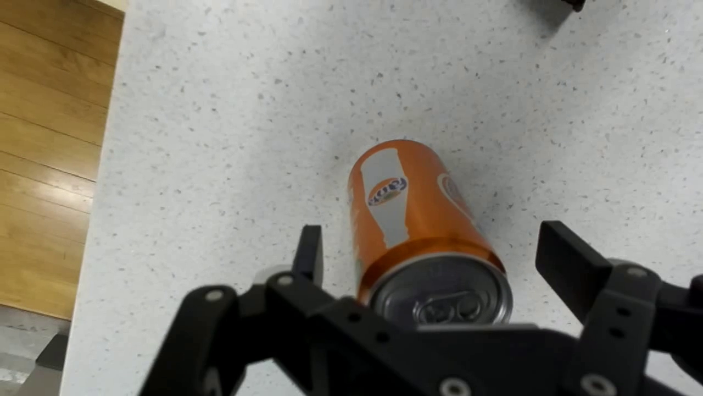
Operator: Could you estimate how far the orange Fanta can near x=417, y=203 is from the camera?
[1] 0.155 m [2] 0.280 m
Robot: 1
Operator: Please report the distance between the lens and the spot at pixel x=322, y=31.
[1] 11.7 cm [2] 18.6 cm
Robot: 2
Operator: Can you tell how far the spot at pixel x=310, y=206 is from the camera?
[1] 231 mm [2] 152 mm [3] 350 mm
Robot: 1
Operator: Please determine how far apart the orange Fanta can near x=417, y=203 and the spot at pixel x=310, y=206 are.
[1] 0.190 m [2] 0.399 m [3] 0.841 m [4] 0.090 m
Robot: 4
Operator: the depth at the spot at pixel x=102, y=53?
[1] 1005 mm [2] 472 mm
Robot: 1
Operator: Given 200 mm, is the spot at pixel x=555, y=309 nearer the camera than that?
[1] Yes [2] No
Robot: 2
